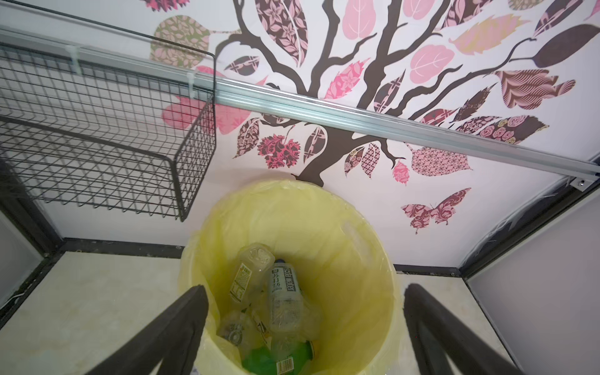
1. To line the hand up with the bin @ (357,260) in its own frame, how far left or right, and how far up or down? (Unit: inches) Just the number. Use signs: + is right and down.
(3.7, 7.4)
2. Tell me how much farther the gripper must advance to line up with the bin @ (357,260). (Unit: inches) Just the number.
7.8
